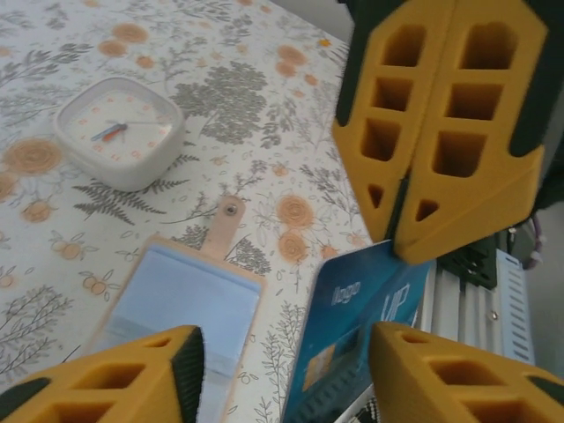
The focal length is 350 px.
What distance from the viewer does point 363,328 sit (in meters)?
0.091

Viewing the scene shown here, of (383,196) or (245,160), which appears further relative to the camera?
(245,160)

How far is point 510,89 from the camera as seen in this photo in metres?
0.073

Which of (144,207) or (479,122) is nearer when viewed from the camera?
(479,122)

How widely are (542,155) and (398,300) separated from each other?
0.055m

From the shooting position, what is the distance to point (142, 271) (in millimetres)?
261

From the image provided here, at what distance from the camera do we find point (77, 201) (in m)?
0.285

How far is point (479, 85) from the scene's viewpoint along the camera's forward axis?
0.077m

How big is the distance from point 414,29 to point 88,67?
38.7cm

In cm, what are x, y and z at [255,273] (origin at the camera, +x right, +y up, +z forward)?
(-2.0, -5.3, 30.0)

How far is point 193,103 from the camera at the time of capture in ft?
1.284

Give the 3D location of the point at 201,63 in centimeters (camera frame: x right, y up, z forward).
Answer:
(-9.7, 18.8, 43.6)

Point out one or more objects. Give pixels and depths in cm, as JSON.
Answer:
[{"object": "white square clock", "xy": [118, 133], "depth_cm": 29.6}, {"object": "blue credit card", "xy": [370, 335], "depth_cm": 9.3}]

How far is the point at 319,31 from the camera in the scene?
1.918 feet

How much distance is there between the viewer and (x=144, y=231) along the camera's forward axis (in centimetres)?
28.9

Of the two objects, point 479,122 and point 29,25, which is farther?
point 29,25

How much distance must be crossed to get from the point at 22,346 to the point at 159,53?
0.344 metres

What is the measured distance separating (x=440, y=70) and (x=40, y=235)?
11.31 inches
